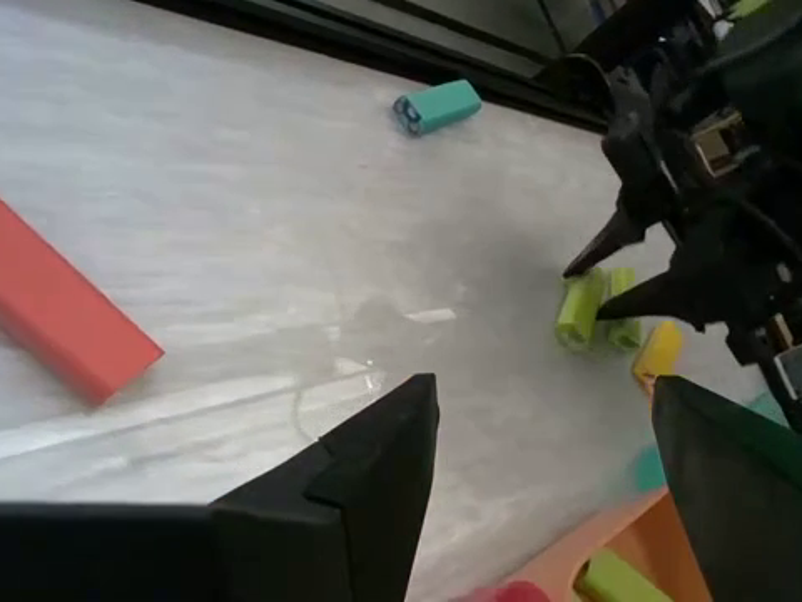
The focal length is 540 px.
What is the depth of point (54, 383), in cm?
17.5
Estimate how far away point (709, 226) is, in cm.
31.0
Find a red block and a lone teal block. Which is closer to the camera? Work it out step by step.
Red block: pixel (42, 293), depth ≈ 17.1 cm
Lone teal block: pixel (438, 109), depth ≈ 35.1 cm
Compare the depths: 17.1 < 35.1
Answer: red block
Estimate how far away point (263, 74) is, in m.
0.285
